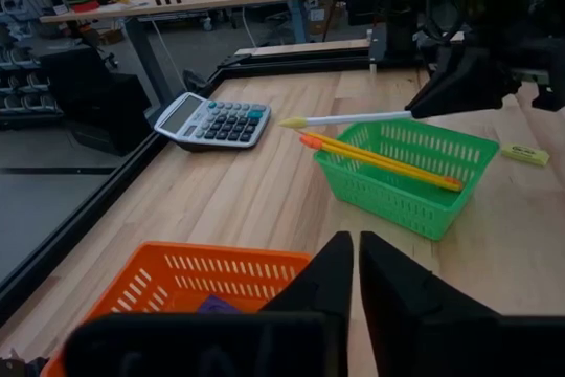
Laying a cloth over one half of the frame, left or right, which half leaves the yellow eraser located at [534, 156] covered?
Right
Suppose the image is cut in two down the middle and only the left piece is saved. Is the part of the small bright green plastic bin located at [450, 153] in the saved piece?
No
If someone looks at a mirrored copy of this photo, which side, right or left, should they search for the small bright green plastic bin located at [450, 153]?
Left
